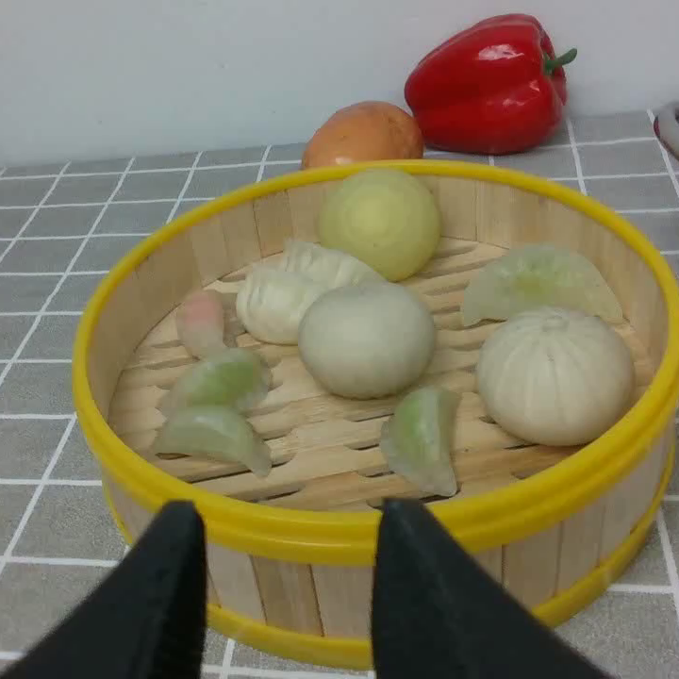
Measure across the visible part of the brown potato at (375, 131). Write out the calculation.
Actual span ≈ 5.9 cm
Edges: (311, 137), (418, 127)
Apparent span = √((418 - 311)² + (137 - 127)²) = 107 px
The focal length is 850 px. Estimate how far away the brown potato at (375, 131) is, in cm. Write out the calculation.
Distance from the camera = focal length × actual span / apparent span = 850 × 5.9 / 107 = 46.9 cm
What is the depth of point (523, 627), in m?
0.082
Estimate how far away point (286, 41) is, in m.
0.530
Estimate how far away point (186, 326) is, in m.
0.373
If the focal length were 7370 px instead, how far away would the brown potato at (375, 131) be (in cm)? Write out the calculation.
Distance from the camera = focal length × actual span / apparent span = 7370 × 5.9 / 107 = 406.4 cm
